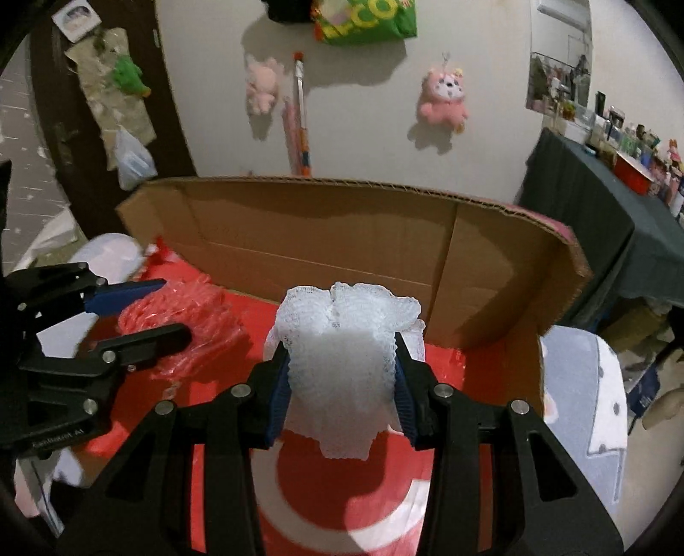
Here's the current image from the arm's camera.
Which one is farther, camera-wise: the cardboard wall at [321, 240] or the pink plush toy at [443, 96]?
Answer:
pink plush toy
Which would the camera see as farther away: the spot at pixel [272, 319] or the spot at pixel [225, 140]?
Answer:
spot at pixel [225, 140]
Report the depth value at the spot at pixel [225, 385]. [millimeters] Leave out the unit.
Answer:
201
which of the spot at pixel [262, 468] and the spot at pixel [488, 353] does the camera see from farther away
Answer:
spot at pixel [488, 353]
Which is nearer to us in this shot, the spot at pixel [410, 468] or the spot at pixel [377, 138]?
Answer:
spot at pixel [410, 468]
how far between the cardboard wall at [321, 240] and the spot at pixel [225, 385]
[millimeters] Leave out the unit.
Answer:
151
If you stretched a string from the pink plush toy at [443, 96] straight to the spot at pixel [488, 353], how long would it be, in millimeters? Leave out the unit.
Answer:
893
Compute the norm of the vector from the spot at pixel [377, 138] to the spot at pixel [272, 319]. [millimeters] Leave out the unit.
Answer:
1013
